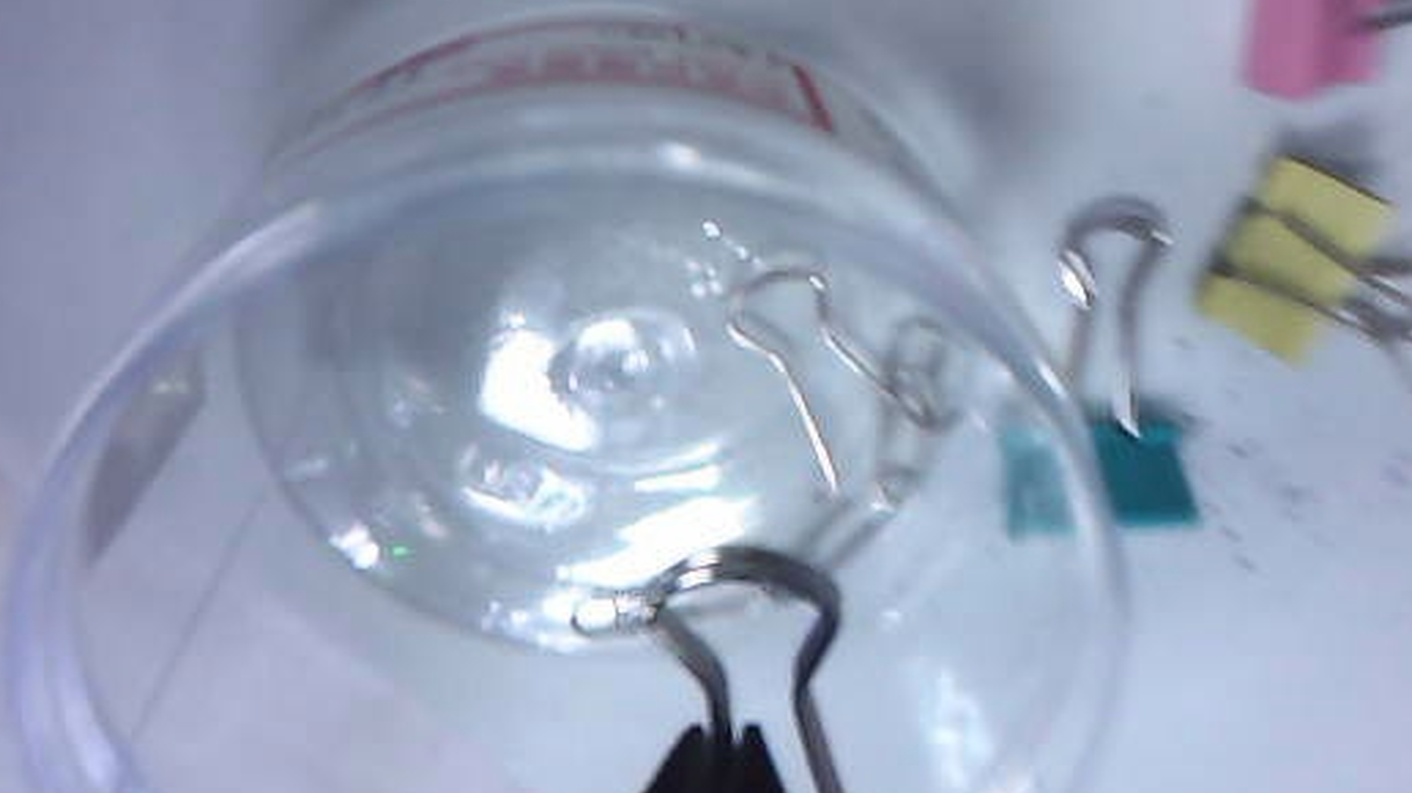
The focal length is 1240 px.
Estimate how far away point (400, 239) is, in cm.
15.5
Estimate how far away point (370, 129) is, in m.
0.147
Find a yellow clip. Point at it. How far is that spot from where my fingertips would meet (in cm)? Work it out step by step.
Where the fingertips would meet: pixel (731, 742), depth ≈ 9.6 cm
Yellow clip: pixel (1265, 250), depth ≈ 17.6 cm
Forward = object depth - fingertip depth = 17.6 - 9.6 = 8.0 cm
Right of the fingertips ≈ 6.8 cm
Down from the fingertips ≈ -3.8 cm
Total distance = √(forward² + right² + down²) = √(8.0² + 6.8² + (-3.8)²) = 11.2 cm
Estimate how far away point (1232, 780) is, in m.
0.227
